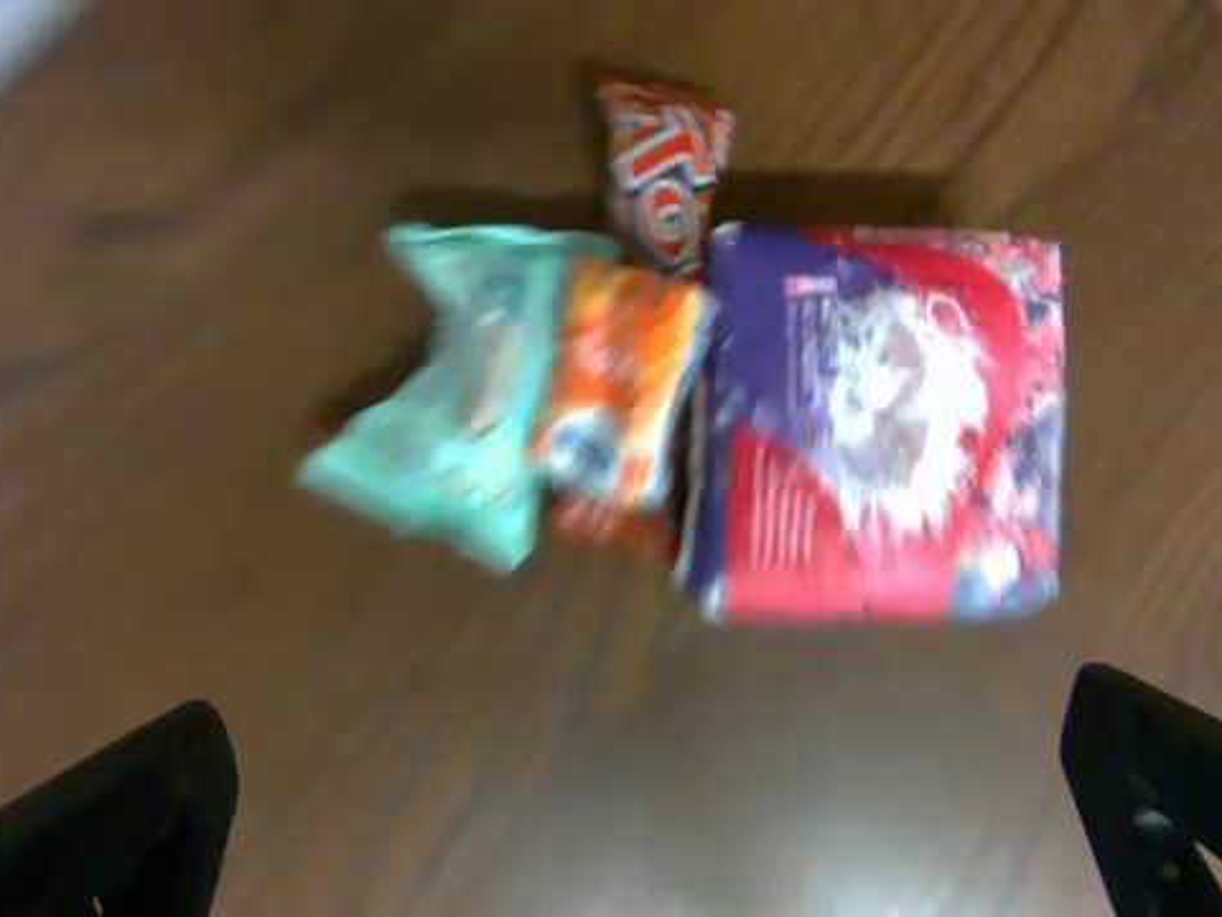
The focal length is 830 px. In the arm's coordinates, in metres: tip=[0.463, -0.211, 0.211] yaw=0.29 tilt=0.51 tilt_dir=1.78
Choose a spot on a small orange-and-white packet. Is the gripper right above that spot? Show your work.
Small orange-and-white packet: at (622, 357)
Spot straight below the gripper: (601, 592)
Error right in the image ≈ 0.005 m
Error up in the image ≈ 0.078 m
Image right, in the arm's axes = (cos(yaw), sin(yaw)) = (cos(0.29), sin(0.29)) = (0.958, 0.286)
Image up, in the arm's axes = (-sin(yaw), cos(yaw)) = (-0.286, 0.958)
Move = error right · image right + error up · image up = 0.005 · (0.958, 0.286) + 0.078 · (-0.286, 0.958) = (-0.018, 0.076) m
Target = tip + move = (0.463, -0.211) + (-0.018, 0.076) = (0.445, -0.135) m
Distance to move = √((-0.018)² + 0.076²) = 0.078 m
Lined up (within 0.02 m)? 0.078 ≥ 0.02, so no
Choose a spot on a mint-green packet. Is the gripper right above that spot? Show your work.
Mint-green packet: at (467, 383)
Spot straight below the gripper: (601, 592)
Error right in the image ≈ -0.047 m
Error up in the image ≈ 0.073 m
Image right, in the arm's axes = (cos(yaw), sin(yaw)) = (cos(0.29), sin(0.29)) = (0.958, 0.286)
Image up, in the arm's axes = (-sin(yaw), cos(yaw)) = (-0.286, 0.958)
Move = error right · image right + error up · image up = -0.047 · (0.958, 0.286) + 0.073 · (-0.286, 0.958) = (-0.066, 0.056) m
Target = tip + move = (0.463, -0.211) + (-0.066, 0.056) = (0.397, -0.155) m
Distance to move = √((-0.066)² + 0.056²) = 0.087 m
Lined up (within 0.02 m)? 0.087 ≥ 0.02, so no
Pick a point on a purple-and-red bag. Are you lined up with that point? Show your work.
Purple-and-red bag: at (884, 419)
Spot straight below the gripper: (601, 592)
Error right in the image ≈ 0.090 m
Error up in the image ≈ 0.060 m
Image right, in the arm's axes = (cos(yaw), sin(yaw)) = (cos(0.29), sin(0.29)) = (0.958, 0.286)
Image up, in the arm's axes = (-sin(yaw), cos(yaw)) = (-0.286, 0.958)
Move = error right · image right + error up · image up = 0.090 · (0.958, 0.286) + 0.060 · (-0.286, 0.958) = (0.069, 0.083) m
Target = tip + move = (0.463, -0.211) + (0.069, 0.083) = (0.532, -0.128) m
Distance to move = √(0.069² + 0.083²) = 0.108 m
Lined up (within 0.02 m)? 0.108 ≥ 0.02, so no
